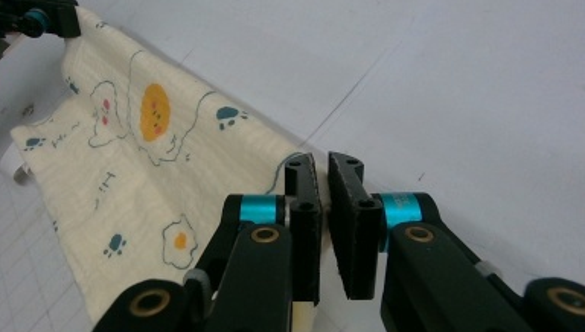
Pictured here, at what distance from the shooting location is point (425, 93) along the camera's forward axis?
0.542ft

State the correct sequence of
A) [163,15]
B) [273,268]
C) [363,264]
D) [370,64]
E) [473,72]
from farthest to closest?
[163,15], [370,64], [473,72], [363,264], [273,268]

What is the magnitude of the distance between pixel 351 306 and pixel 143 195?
143 millimetres

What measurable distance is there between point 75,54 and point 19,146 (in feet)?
0.31

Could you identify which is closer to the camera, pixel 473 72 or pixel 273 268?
pixel 273 268

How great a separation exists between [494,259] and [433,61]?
0.334 feet

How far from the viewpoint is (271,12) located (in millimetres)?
245

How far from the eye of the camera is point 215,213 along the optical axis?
0.563 ft

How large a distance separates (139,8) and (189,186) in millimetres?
246

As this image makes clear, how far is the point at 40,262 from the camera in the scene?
21.5 centimetres

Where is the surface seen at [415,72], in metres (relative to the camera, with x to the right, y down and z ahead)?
(0.064, -0.049, 0.173)

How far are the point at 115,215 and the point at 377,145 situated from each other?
0.546 feet

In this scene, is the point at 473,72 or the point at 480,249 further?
the point at 473,72

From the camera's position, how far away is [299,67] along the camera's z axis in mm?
207

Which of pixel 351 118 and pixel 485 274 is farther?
pixel 351 118

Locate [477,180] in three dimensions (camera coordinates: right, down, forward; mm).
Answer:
(76, 6, 137)

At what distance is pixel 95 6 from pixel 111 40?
19.9 cm

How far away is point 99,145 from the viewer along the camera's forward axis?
0.25 meters

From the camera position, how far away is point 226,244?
0.08m

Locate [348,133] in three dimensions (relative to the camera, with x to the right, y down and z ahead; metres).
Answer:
(0.028, -0.017, 0.172)

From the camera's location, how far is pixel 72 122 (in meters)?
0.28

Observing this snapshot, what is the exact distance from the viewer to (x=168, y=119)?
203 mm

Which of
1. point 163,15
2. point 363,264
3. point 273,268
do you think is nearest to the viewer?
point 273,268
